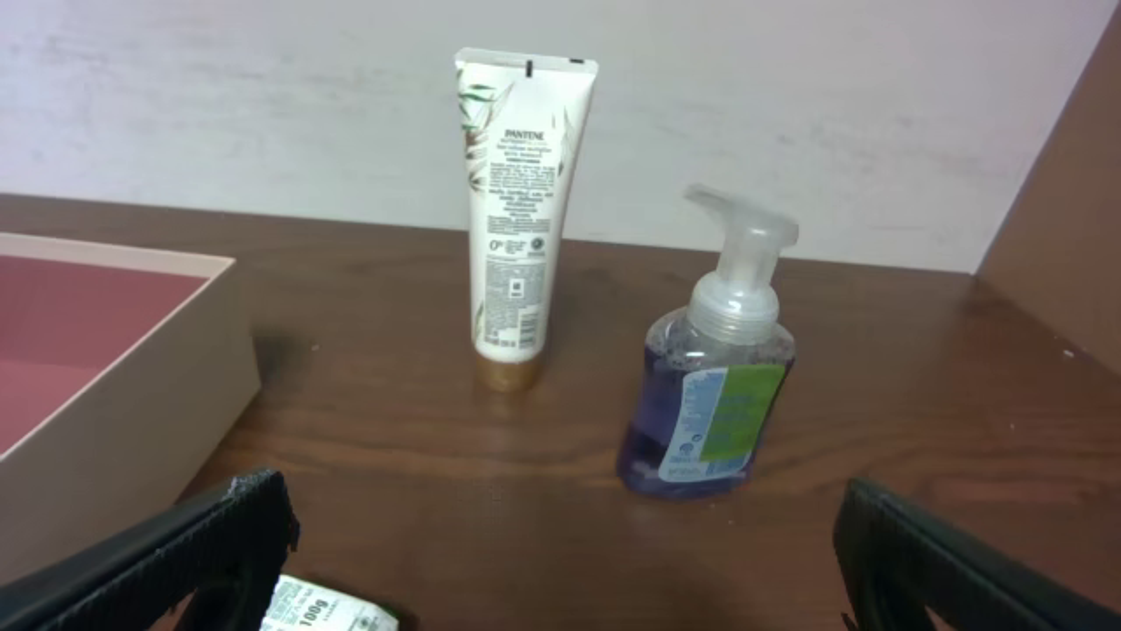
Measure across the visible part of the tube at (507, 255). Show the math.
Real size ≈ 20.8 cm
Opposite edges: (495, 387), (527, 55)
Size in pixels = √((527 − 495)² + (387 − 55)²) = 334 px
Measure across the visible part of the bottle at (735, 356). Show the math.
Real size ≈ 7.0 cm
Opposite edges: (649, 333), (788, 370)
Size in pixels = √((788 − 649)² + (370 − 333)²) = 144 px
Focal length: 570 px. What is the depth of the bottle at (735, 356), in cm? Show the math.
Depth = focal length × real size / size in pixels = 570 × 7.0 / 144 = 27.7 cm
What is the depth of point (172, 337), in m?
0.266
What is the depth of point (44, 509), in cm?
19.9
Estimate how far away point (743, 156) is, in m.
0.589
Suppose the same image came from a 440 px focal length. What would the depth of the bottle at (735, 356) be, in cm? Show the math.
Depth = focal length × real size / size in pixels = 440 × 7.0 / 144 = 21.4 cm
